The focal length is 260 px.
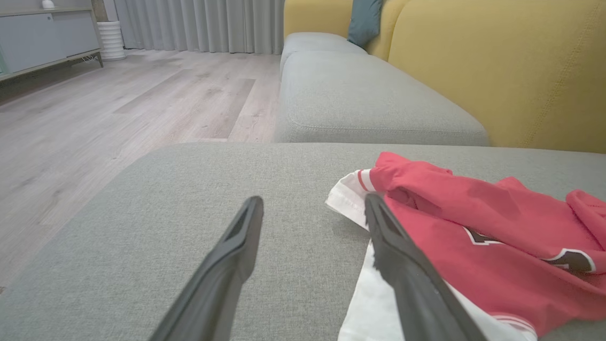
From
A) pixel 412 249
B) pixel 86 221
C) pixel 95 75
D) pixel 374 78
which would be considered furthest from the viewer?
pixel 95 75

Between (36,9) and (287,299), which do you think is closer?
(287,299)

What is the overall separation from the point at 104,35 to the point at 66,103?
1.438m

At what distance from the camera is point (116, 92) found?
1.874 m

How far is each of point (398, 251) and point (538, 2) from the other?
87.6cm

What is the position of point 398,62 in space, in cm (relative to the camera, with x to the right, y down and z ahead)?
(50.2, -56.6, 135.9)

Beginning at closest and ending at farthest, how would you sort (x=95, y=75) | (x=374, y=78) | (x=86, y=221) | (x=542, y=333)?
(x=542, y=333) → (x=86, y=221) → (x=374, y=78) → (x=95, y=75)

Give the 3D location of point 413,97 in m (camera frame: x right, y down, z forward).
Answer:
(0.325, -0.216, 0.758)

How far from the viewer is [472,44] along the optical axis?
0.806 meters

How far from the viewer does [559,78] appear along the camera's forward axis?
1.769ft

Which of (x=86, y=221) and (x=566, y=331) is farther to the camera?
(x=86, y=221)

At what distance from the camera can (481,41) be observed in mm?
765

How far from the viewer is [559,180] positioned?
360mm

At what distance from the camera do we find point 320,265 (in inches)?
9.14

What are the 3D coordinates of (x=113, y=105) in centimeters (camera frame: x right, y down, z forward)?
(-117.7, -40.4, 164.9)

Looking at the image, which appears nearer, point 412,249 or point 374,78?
point 412,249

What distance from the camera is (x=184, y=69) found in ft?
8.442

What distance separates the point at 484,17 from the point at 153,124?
1.508 m

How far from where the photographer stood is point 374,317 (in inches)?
7.32

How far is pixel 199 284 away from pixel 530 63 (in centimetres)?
82.7

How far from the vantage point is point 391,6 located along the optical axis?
1559 mm

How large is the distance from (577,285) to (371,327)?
16.1cm

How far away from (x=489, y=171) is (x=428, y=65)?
0.854 meters
